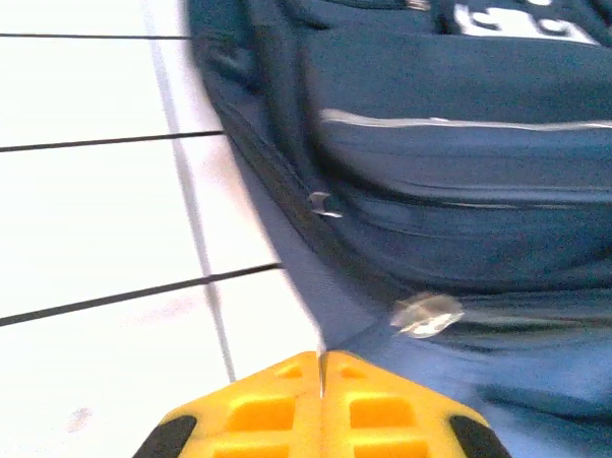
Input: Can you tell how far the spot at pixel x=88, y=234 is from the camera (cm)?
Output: 20.4 cm.
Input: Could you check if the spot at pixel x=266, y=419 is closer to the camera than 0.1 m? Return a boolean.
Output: True
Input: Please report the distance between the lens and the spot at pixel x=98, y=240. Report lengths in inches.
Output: 8.0 in.
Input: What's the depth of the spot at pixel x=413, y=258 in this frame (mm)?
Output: 206 mm.
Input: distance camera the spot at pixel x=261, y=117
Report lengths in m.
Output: 0.240 m.
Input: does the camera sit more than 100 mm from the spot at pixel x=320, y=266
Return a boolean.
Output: True
